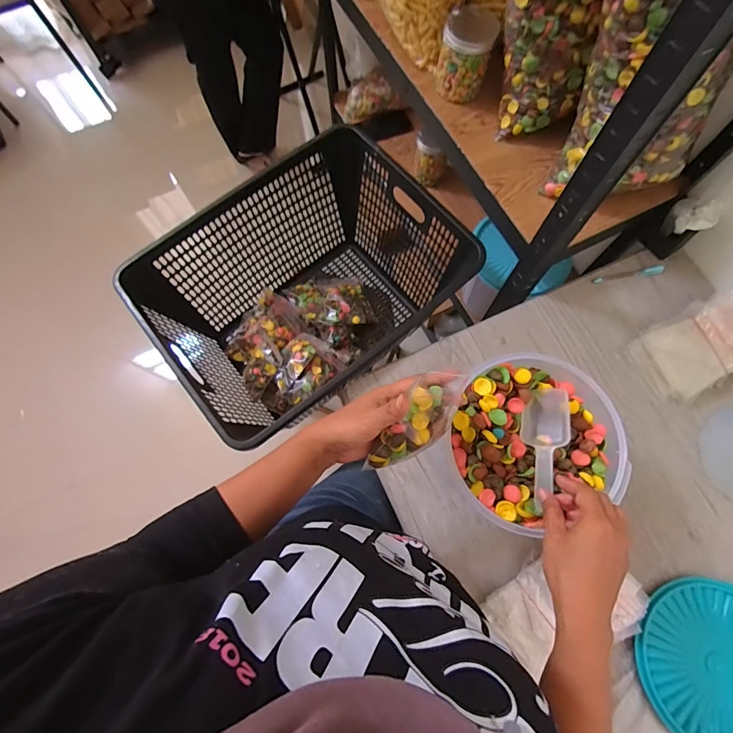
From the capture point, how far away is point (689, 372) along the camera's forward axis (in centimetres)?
64.5

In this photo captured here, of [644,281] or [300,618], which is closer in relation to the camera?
[300,618]

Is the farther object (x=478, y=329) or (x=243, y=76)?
(x=243, y=76)

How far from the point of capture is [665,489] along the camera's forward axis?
62.2 centimetres

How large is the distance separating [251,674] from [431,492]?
0.47 metres

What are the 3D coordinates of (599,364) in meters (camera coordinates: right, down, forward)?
(0.394, -0.003, 0.673)

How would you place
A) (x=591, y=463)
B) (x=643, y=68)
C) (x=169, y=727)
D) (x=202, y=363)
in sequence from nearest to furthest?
(x=169, y=727), (x=643, y=68), (x=591, y=463), (x=202, y=363)

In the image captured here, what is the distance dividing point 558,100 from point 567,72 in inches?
1.56

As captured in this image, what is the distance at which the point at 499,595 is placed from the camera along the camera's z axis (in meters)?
0.57

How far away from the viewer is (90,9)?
66.36 inches

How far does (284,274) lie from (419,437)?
727mm

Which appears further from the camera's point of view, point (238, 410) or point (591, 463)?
point (238, 410)

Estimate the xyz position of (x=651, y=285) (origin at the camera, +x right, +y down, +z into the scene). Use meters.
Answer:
(0.513, -0.146, 0.715)

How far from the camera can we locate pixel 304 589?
24.0cm

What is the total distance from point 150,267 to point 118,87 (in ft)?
6.57

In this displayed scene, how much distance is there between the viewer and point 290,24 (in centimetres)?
185.8

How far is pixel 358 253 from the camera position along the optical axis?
1056 millimetres

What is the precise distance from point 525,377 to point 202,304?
0.72 m

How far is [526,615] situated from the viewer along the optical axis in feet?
1.83

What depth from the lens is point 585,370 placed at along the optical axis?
67.3 centimetres

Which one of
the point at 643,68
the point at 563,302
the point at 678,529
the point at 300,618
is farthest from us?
the point at 563,302

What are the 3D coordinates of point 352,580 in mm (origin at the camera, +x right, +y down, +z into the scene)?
(-9, 140, 259)

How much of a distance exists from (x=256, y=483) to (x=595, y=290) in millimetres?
667
